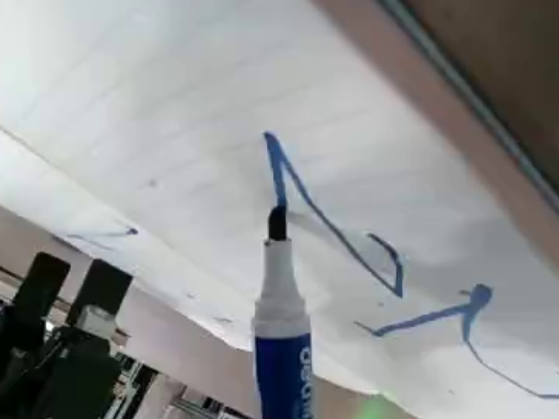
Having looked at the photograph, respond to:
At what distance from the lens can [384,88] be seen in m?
0.088

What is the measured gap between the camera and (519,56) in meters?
0.078

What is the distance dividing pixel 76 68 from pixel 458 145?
0.259 feet

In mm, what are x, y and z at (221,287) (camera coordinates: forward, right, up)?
(220, -21, -29)

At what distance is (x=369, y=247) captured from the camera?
5.32 inches

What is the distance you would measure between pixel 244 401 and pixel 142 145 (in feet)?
2.653

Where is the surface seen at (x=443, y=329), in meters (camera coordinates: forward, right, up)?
(0.158, 0.045, -0.033)

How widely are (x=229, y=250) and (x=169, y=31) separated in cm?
9.2

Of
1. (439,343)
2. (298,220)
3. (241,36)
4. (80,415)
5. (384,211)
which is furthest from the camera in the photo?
(80,415)

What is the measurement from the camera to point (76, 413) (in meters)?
0.279

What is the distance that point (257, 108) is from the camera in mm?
107

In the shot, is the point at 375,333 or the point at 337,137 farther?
the point at 375,333

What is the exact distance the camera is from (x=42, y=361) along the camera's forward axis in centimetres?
28.8

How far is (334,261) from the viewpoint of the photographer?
152mm

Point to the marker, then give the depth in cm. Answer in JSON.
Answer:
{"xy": [284, 376], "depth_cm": 13.1}

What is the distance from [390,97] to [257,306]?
0.064 m

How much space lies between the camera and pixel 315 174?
11.8 centimetres

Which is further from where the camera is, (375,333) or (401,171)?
(375,333)
